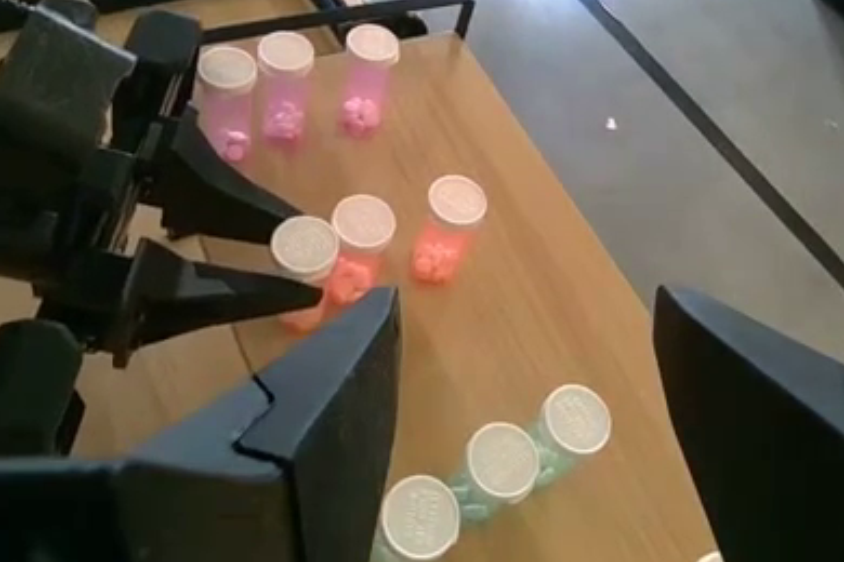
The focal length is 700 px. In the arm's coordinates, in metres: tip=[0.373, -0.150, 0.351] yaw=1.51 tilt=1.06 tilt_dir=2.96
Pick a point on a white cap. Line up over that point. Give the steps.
White cap: at (364, 221)
Going straight down, the gripper lands at: (403, 542)
Gap right in the picture: about -0.024 m
Gap up in the picture: about 0.122 m
Picture right, in the arm's axes = (cos(yaw), sin(yaw)) = (cos(1.51), sin(1.51)) = (0.061, 0.998)
Picture up, in the arm's axes = (-sin(yaw), cos(yaw)) = (-0.998, 0.061)
Move = gap right * picture right + gap up * picture up = -0.024 * (0.061, 0.998) + 0.122 * (-0.998, 0.061) = (-0.123, -0.017) m
Goal = tip + move = (0.373, -0.150) + (-0.123, -0.017) = (0.250, -0.167) m
Length of the move = sqrt((-0.123)^2 + (-0.017)^2) = 0.124 m
Lined up before moving (within 0.02 m)? 0.124 >= 0.02, so no
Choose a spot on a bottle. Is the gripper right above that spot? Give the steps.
Bottle: at (226, 72)
Going straight down, the gripper lands at: (403, 542)
Gap right in the picture: about -0.096 m
Gap up in the picture: about 0.191 m
Picture right, in the arm's axes = (cos(yaw), sin(yaw)) = (cos(1.51), sin(1.51)) = (0.061, 0.998)
Picture up, in the arm's axes = (-sin(yaw), cos(yaw)) = (-0.998, 0.061)
Move = gap right * picture right + gap up * picture up = -0.096 * (0.061, 0.998) + 0.191 * (-0.998, 0.061) = (-0.196, -0.084) m
Goal = tip + move = (0.373, -0.150) + (-0.196, -0.084) = (0.177, -0.234) m
Length of the move = sqrt((-0.196)^2 + (-0.084)^2) = 0.213 m
Lined up (within 0.02 m)? 0.213 >= 0.02, so no
